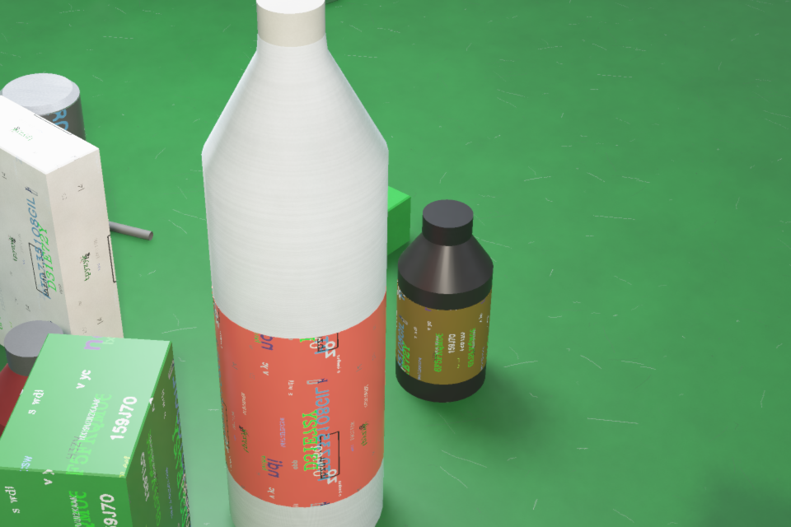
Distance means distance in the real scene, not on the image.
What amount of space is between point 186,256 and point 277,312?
0.34 meters

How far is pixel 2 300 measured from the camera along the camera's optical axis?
850 mm

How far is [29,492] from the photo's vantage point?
576 millimetres

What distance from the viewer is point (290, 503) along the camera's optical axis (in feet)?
2.34

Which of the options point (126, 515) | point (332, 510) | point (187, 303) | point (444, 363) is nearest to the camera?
point (126, 515)

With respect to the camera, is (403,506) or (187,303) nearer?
(403,506)

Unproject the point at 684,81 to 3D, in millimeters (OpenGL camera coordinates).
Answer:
(255, 161, -1192)

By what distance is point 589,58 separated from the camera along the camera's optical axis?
1223 mm

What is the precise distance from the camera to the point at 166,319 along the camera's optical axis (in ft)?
2.97

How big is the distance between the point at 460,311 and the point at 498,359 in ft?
0.29

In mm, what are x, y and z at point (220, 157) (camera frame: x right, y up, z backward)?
(-80, 48, -615)

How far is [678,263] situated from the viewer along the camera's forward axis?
96.8 cm

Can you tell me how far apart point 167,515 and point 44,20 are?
0.74 m

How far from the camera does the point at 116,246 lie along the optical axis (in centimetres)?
97.4

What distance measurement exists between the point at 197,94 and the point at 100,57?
0.378 ft

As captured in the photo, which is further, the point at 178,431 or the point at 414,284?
the point at 414,284

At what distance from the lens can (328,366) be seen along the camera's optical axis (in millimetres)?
662

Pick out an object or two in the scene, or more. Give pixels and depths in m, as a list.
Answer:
- bottle (299,282): 0.628 m
